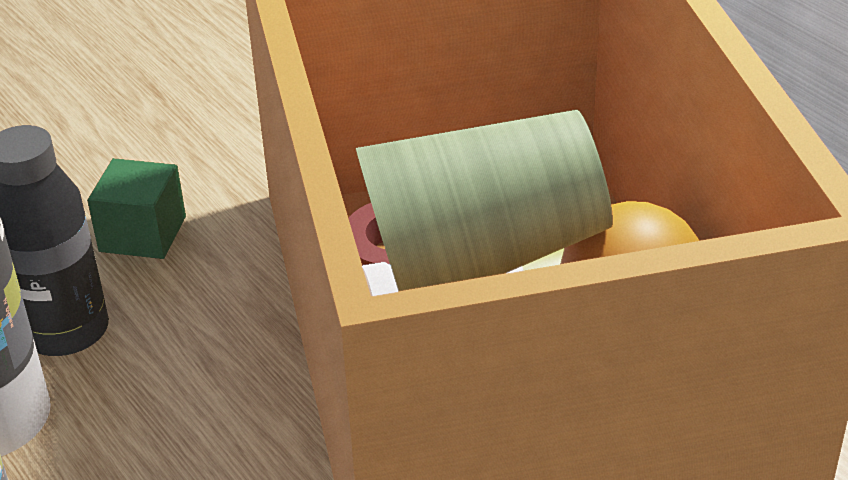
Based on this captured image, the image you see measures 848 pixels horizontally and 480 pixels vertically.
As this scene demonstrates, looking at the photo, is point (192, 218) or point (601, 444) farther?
point (192, 218)

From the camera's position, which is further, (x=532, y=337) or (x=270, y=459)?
(x=270, y=459)

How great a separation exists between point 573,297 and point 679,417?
3.34 inches

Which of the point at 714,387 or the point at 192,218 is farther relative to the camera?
the point at 192,218

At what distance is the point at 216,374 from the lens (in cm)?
71.6

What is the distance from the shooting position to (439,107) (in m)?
0.797

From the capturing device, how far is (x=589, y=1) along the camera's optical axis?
77.5cm

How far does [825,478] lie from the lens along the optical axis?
0.603 meters

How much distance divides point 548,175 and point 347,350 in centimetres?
11.0

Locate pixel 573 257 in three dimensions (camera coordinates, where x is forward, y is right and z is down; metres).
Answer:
(0.591, 0.061, 0.007)

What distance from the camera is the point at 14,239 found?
2.235 ft

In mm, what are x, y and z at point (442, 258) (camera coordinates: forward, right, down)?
(548, 7, 7)

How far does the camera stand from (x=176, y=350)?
2.394ft

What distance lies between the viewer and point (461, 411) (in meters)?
0.529

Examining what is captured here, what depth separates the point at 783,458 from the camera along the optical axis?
1.929ft

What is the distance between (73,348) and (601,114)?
0.312 metres

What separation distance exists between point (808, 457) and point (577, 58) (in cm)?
28.8
